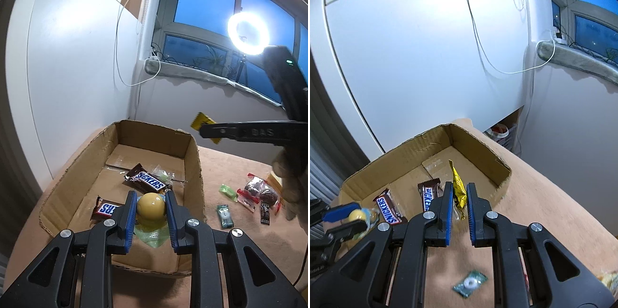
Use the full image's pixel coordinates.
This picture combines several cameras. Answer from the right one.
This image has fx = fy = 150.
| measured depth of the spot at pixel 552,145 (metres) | 0.628 |
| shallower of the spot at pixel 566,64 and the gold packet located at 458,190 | gold packet located at 458,190 |
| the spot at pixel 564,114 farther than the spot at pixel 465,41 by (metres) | 0.209 |
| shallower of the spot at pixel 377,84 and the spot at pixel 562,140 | spot at pixel 377,84 |
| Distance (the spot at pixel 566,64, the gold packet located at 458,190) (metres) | 0.576 |
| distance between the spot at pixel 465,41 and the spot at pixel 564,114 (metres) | 0.480 |
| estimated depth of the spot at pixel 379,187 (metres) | 0.253 |
